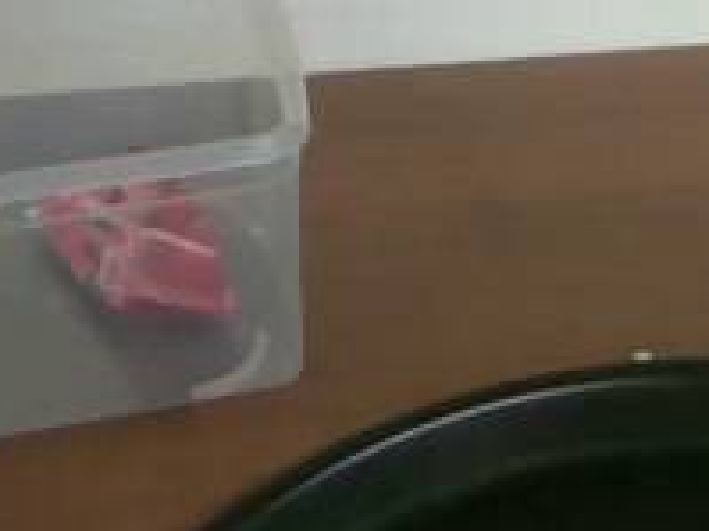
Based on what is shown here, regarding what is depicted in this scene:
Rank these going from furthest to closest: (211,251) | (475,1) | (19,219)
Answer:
(475,1) > (211,251) > (19,219)

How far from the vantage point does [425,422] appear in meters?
0.342

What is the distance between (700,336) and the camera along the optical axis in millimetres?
405

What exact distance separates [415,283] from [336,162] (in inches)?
4.35

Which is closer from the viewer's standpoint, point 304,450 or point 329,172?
point 304,450

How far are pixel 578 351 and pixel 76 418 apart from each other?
6.74 inches

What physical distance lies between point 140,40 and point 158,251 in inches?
11.79

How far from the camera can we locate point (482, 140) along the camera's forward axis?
54.5 cm

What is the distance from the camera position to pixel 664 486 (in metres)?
0.340

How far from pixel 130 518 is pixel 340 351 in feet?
0.323

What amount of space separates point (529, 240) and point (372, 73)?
188 millimetres

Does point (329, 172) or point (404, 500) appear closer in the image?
point (404, 500)

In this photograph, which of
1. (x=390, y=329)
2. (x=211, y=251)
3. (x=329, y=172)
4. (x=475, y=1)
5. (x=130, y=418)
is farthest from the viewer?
(x=475, y=1)

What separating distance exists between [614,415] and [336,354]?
0.339ft

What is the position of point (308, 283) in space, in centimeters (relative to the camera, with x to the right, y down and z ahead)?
(-1.7, 0.7, 45.1)

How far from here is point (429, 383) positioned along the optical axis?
0.394 meters

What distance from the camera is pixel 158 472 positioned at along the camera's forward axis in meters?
0.368

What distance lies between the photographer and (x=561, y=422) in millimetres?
354

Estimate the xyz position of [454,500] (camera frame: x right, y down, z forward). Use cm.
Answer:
(3.0, 6.9, 34.1)

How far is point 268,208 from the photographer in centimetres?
34.8

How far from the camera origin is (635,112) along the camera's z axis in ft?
1.839

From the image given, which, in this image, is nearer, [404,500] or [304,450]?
[404,500]

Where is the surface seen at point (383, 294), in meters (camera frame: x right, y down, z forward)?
(0.011, 0.011, 0.442)
